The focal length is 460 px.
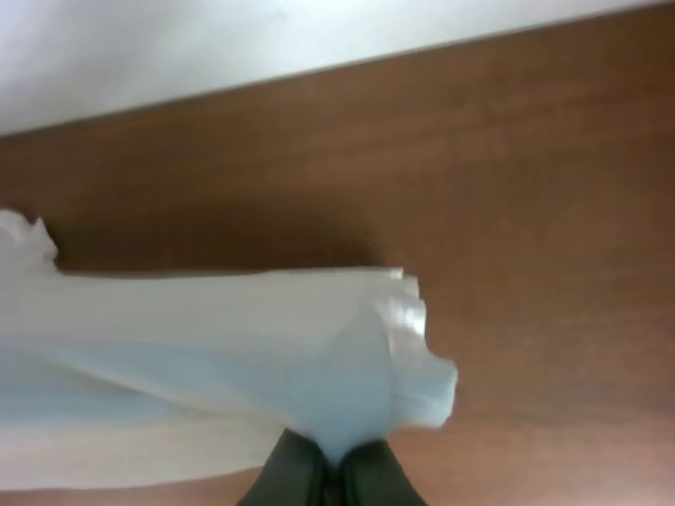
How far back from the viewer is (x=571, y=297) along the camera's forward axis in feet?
1.464

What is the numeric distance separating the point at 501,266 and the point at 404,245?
0.329 ft

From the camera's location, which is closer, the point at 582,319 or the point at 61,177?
the point at 582,319

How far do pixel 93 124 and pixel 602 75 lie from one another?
24.41 inches

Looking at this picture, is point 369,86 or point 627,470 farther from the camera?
point 369,86

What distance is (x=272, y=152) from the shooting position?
0.541 metres

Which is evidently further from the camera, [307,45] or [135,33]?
[307,45]

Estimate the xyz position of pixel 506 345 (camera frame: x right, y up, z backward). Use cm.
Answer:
(16.6, -9.0, -44.8)

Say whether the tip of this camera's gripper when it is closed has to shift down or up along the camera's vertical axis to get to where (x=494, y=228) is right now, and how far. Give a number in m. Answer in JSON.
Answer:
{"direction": "up", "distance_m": 0.060}

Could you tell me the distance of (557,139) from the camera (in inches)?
18.95

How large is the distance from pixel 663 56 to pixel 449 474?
1.578 feet

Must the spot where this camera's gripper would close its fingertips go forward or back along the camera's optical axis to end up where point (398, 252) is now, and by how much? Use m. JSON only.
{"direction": "forward", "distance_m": 0.393}

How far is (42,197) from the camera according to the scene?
591mm

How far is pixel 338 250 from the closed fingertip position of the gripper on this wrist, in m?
0.407

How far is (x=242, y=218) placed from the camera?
530 millimetres

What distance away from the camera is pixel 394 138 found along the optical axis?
51.6cm

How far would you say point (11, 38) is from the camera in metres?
0.458

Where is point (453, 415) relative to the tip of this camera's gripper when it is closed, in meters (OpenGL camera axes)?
(0.114, -0.123, -0.348)

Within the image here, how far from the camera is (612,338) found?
432mm

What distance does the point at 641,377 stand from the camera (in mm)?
421

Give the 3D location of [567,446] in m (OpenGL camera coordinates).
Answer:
(0.211, -0.178, -0.420)

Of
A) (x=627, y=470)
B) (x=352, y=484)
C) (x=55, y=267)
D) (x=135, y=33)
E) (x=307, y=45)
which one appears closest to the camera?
(x=352, y=484)

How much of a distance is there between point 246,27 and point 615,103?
1.297 ft

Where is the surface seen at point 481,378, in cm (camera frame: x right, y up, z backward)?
(14.0, -12.3, -44.6)

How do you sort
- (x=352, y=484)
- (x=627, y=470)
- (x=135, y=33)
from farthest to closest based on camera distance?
1. (x=135, y=33)
2. (x=627, y=470)
3. (x=352, y=484)

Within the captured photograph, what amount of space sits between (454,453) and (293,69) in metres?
0.461

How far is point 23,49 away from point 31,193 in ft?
0.645
